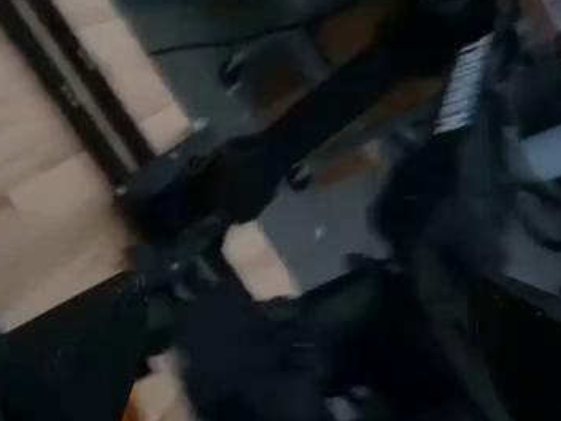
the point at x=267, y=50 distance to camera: 98.2 inches.
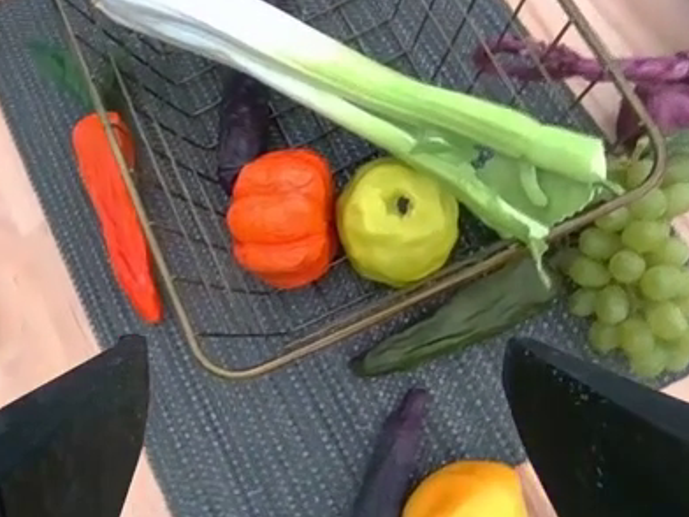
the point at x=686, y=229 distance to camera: 14.6 inches.
